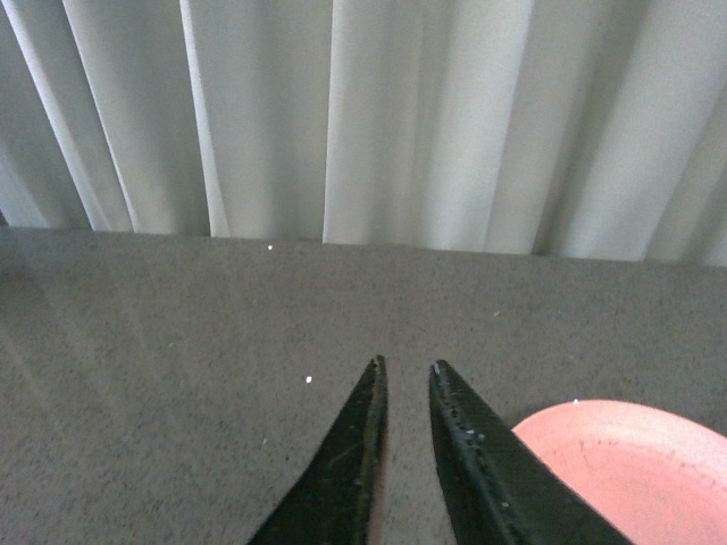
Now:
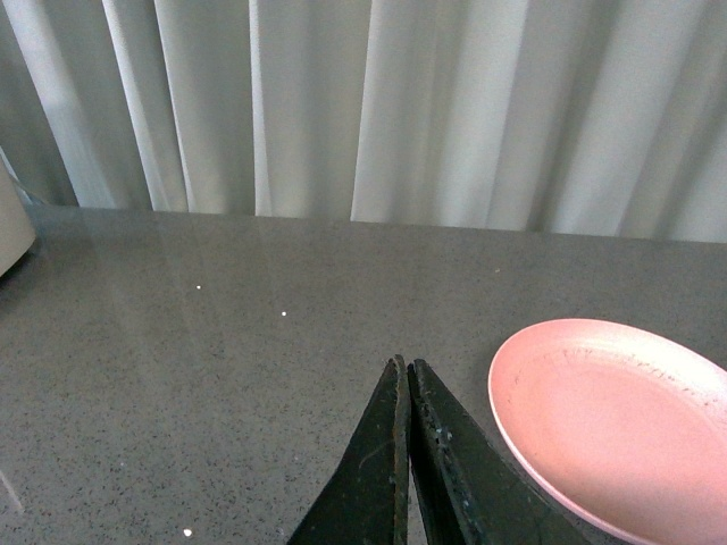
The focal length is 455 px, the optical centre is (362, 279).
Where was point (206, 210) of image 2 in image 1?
[153, 230]
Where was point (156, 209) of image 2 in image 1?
[95, 229]
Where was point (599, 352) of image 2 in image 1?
[627, 445]
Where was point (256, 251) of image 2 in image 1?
[205, 285]
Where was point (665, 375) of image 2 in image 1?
[717, 484]
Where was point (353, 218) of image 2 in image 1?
[326, 239]
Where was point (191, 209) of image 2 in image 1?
[136, 229]
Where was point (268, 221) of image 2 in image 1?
[224, 245]
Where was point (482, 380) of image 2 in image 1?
hidden
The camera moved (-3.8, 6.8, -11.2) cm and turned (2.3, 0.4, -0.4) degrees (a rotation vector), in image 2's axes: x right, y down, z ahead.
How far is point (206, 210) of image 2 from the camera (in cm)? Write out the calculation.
Match in image 1: (153, 230)
Lens distortion: small
Without the rotation = (153, 230) rotated by (-2.3, -0.4, 0.4) degrees = (150, 247)
Parallax in x = 150 - 206 = -56 px
Pixels from centre = 150 - 362 = -212 px
Depth = (focal length × move right - pixels from centre × move ahead) / parallax = (455 × (-3.8) - (-212) × (-11.2)) / (-56) = (-1729 - 2374.4) / (-56) = -4103.4 / (-56) = 73.3 cm
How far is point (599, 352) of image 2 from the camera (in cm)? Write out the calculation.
Match in image 1: (627, 445)
Lens distortion: small
Without the rotation = (627, 445) rotated by (-2.3, -0.4, 0.4) degrees = (626, 467)
Parallax in y = 467 - 352 = 115 px
Pixels from centre = 467 - 279 = 188 px
Depth = (focal length × move down - pixels from centre × move ahead) / parallax = (455 × 6.8 - 188 × (-11.2)) / 115 = (3094 - (-2105.6)) / 115 = 5199.6 / 115 = 45.2 cm
